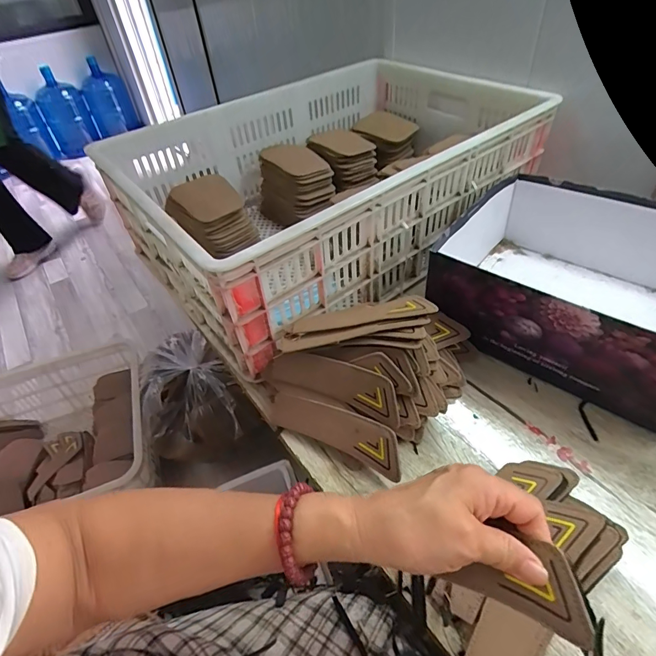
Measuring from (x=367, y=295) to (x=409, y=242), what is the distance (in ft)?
0.307

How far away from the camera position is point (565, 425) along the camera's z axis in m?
0.445

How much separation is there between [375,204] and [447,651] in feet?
1.394

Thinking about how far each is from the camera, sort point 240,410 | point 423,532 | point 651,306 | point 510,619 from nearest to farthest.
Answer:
point 423,532
point 510,619
point 651,306
point 240,410

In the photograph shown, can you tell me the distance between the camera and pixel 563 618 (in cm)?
22.7

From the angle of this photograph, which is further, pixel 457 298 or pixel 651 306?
pixel 651 306

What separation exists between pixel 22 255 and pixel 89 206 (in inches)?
16.28

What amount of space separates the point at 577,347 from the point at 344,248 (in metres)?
0.273

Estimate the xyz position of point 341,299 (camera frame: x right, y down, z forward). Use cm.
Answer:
(1.8, -3.8, 53.2)

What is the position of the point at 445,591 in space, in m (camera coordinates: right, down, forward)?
(0.096, 0.215, 0.334)

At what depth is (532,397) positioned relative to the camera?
47.4 cm

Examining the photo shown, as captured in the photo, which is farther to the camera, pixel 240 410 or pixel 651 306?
pixel 240 410

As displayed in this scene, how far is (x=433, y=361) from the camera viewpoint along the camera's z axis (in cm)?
43.7

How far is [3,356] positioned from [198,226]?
1387mm

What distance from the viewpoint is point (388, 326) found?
0.429 metres

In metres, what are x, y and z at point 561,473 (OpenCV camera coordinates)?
(0.221, 0.138, 0.387)

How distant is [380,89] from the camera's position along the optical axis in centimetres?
88.8

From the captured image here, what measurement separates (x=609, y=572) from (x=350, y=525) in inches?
10.05

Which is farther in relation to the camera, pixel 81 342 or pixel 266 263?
pixel 81 342

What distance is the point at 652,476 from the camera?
398 millimetres

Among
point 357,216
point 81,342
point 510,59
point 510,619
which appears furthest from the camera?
point 81,342

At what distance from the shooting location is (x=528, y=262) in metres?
0.646

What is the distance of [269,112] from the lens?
77.4 centimetres
